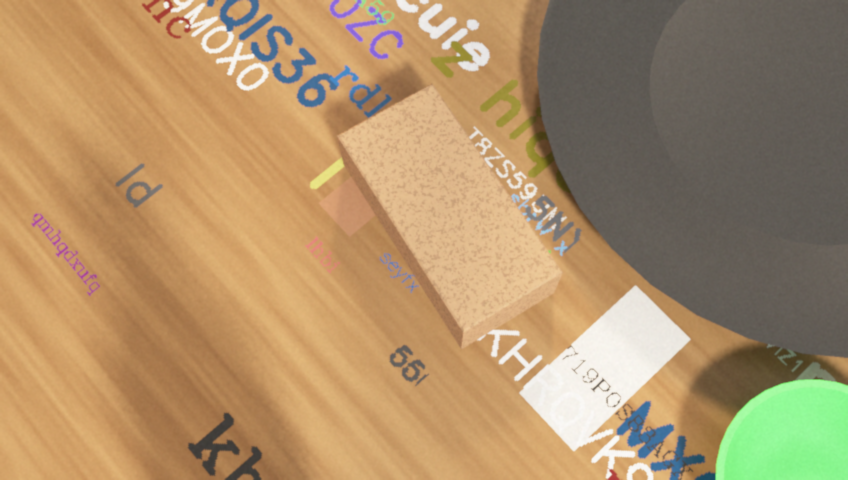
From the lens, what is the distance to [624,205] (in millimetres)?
418

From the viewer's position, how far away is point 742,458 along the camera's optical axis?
388 millimetres

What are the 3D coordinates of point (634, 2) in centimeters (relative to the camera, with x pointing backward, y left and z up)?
(-45.8, -10.1, 11.4)

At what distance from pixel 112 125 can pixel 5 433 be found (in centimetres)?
14.7

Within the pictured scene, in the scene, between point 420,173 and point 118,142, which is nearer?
point 420,173

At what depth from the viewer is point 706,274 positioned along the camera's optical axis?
1.338 feet

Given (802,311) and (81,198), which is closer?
(802,311)

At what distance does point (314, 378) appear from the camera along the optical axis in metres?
0.410

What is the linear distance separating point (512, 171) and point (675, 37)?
10.5 cm

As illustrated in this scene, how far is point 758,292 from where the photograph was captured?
15.98 inches

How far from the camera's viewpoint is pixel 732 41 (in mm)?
457

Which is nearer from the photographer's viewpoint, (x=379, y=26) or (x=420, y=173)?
(x=420, y=173)

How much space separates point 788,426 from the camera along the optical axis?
39.4 cm

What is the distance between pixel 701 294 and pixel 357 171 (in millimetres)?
155

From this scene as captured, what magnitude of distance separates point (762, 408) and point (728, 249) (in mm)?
72

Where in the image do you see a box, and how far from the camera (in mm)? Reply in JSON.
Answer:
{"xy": [448, 215], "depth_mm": 398}

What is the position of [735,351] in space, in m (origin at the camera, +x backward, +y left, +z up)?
(-0.412, -0.135, -0.048)

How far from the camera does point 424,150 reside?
1.340 ft
